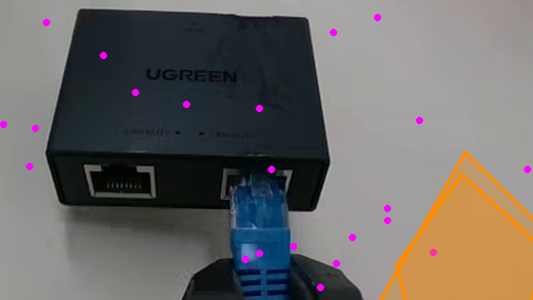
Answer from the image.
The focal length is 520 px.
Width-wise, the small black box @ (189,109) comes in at 55 millimeters.
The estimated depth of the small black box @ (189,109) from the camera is 107 millimeters.
